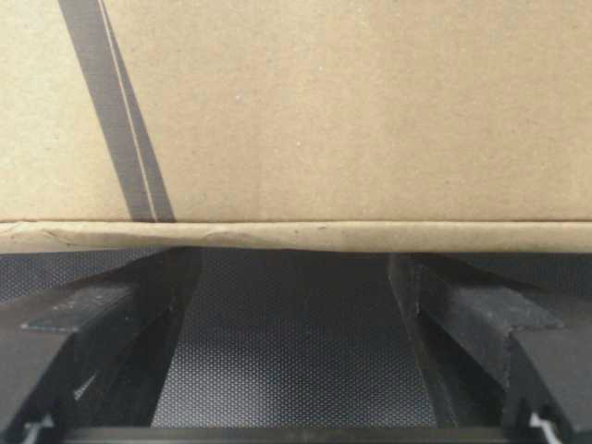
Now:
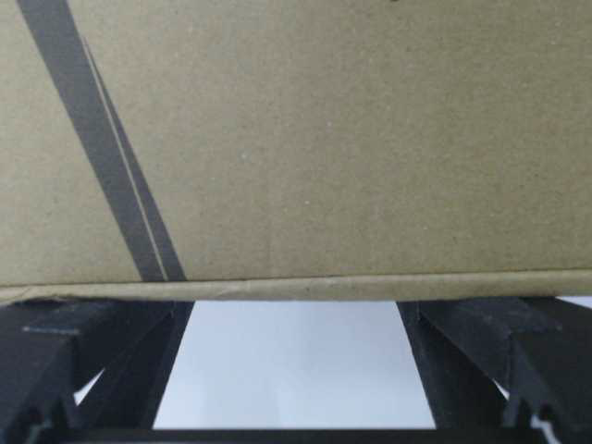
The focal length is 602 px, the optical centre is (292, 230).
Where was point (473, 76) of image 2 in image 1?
moved
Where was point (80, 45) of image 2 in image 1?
moved
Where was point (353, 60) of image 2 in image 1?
moved
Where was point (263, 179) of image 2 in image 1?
moved
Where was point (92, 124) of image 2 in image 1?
moved
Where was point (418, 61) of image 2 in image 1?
moved
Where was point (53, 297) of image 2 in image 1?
moved
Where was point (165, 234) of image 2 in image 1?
moved
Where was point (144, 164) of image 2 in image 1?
moved
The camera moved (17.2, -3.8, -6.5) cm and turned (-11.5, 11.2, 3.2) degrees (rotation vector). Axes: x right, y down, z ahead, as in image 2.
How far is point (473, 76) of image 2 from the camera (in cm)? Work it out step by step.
Match in image 1: it moved, so can't triangulate
Depth by eye ≈ 9.1 cm
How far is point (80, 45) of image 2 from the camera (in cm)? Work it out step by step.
Match in image 1: it moved, so can't triangulate
Depth by eye ≈ 9.0 cm
